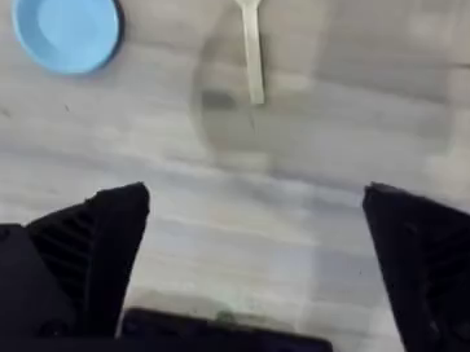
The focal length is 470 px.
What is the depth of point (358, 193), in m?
0.403
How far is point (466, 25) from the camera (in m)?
0.359
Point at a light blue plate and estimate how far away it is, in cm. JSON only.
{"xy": [65, 9], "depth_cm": 35.4}
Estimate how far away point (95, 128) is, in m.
0.388
